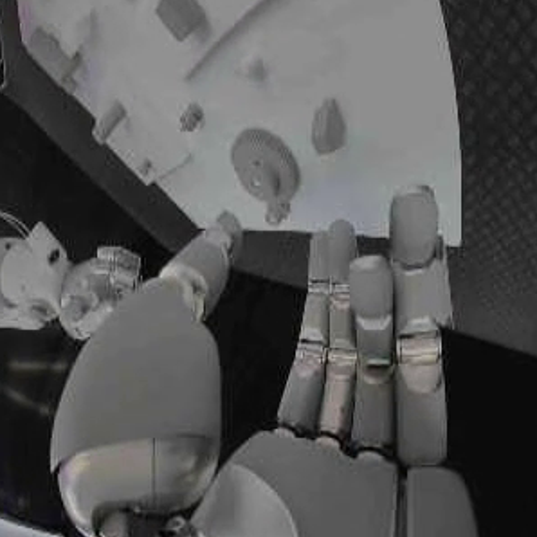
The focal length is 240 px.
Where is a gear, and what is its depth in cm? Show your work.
Location: (262, 161)
Edge pixels: (239, 133), (291, 200)
Size in the image = sqrt((291 - 239)^2 + (200 - 133)^2) = 85 px
True size: about 6.0 cm
Depth = focal length * true size / size in the image = 240 * 6.0 / 85 = 16.9 cm
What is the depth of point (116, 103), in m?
0.188
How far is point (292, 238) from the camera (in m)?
0.286
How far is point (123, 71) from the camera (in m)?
0.162
